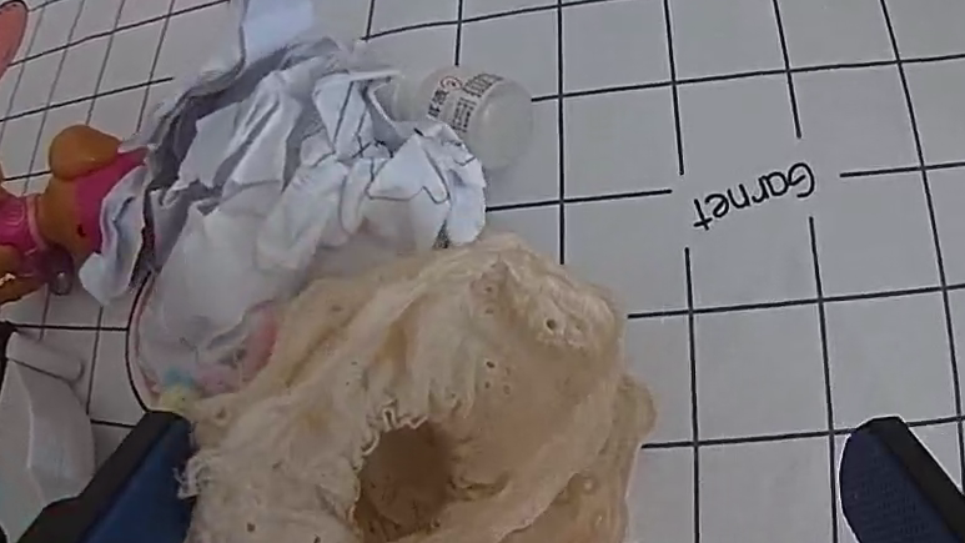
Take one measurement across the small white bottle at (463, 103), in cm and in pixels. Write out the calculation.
Physical span ≈ 3.1 cm
Endpoints: (419, 77), (528, 141)
Span in pixels = √((528 - 419)² + (141 - 77)²) = 126 px
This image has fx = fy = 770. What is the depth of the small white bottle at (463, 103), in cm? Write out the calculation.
Depth = focal length · physical span / span in pixels = 770 · 3.1 / 126 = 18.9 cm
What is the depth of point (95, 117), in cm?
24.8
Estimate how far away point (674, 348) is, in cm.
16.4
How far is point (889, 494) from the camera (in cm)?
8.8
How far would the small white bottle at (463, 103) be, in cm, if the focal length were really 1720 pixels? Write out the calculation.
Depth = focal length · physical span / span in pixels = 1720 · 3.1 / 126 = 42.3 cm
